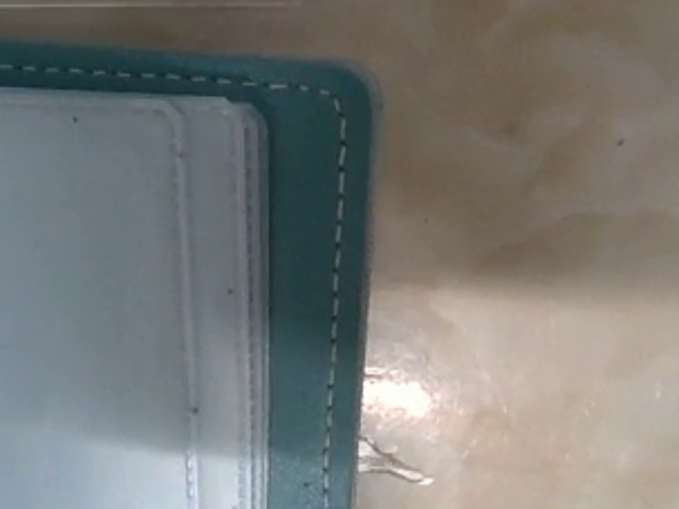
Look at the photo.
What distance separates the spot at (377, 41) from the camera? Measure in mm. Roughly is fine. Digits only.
112

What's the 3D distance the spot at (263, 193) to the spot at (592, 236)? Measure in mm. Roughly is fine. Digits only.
50

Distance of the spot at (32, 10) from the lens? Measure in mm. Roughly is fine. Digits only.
110

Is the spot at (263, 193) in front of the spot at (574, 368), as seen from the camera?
Yes.

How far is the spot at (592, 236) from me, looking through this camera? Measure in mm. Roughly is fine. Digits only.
123

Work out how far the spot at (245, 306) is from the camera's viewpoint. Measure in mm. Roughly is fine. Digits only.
102

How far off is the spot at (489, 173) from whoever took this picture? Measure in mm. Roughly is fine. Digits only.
119

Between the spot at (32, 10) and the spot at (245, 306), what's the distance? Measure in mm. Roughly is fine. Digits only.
47

